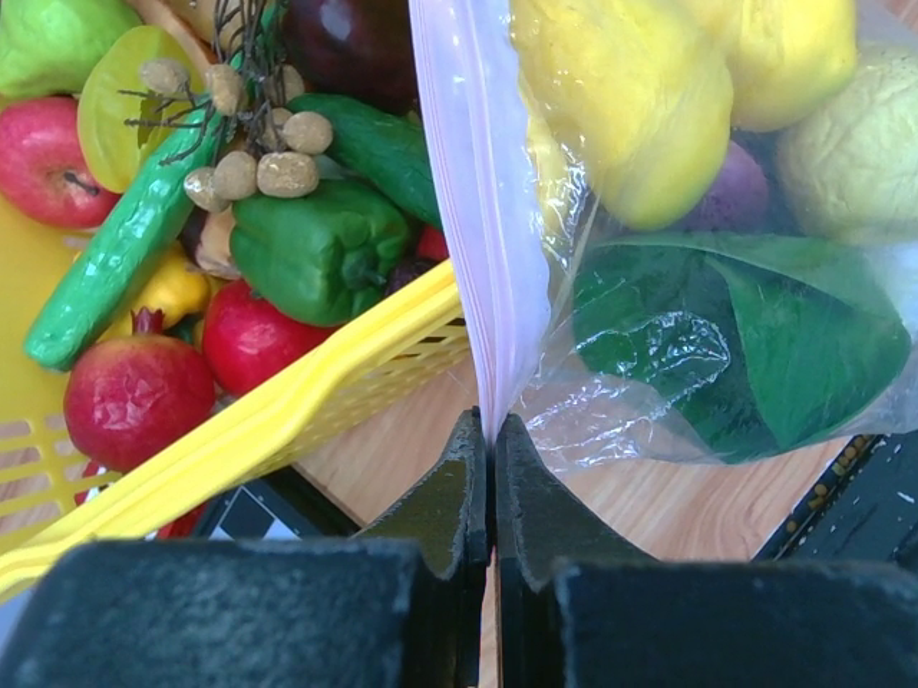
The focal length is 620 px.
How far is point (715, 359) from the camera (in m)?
0.18
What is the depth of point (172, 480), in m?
0.20
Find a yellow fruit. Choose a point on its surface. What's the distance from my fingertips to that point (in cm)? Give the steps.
Where the fingertips would meet: at (493, 422), depth ~ 14.9 cm
Yellow fruit: at (878, 156), depth ~ 21.5 cm
Forward = object depth - fingertip depth = 21.5 - 14.9 = 6.6 cm
Right of the fingertips ~ 13.5 cm
Down from the fingertips ~ -8.5 cm
Total distance = sqrt(forward**2 + right**2 + down**2) = sqrt(6.6**2 + 13.5**2 + (-8.5)**2) = 17.3 cm
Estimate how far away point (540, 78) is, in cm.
18.6
